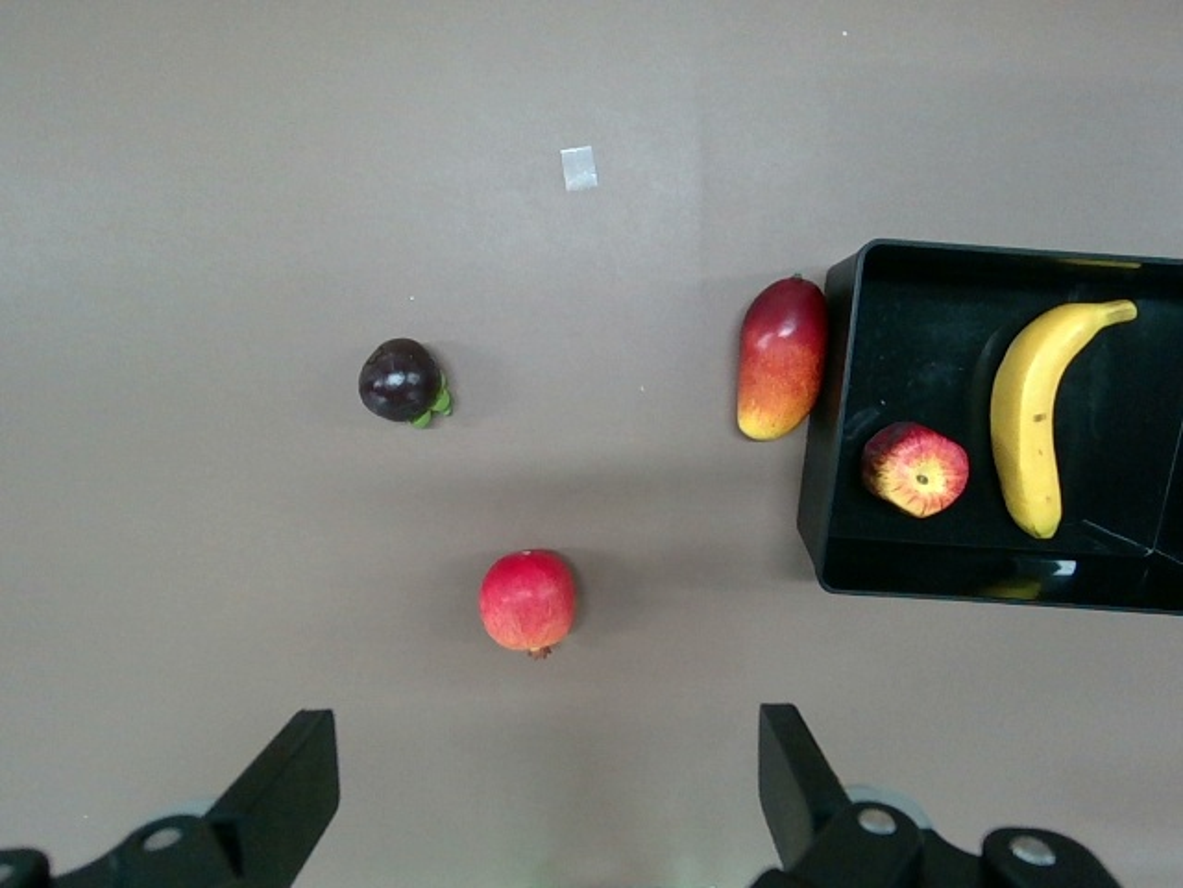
depth reading for the banana	0.533 m
width of the pomegranate at (x=527, y=591) in scene	0.072 m
grip width for the dark purple fruit	0.059 m
